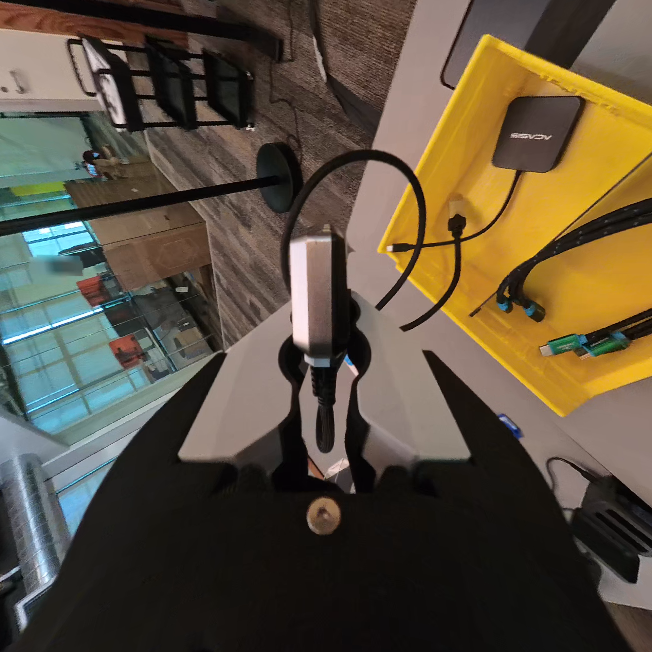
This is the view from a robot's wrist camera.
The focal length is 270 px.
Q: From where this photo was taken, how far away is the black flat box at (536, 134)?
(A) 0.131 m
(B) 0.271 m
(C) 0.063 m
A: (B) 0.271 m
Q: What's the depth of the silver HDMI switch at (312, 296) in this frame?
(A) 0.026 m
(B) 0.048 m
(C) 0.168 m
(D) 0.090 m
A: (D) 0.090 m
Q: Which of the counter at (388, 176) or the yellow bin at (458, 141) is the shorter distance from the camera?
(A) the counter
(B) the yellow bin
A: (B) the yellow bin
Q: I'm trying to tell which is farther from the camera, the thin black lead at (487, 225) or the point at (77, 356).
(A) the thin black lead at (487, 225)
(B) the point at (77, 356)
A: (B) the point at (77, 356)
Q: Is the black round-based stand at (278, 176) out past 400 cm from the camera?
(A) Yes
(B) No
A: (B) No
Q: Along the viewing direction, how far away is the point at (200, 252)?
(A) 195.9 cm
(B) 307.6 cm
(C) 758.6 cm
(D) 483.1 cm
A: (B) 307.6 cm
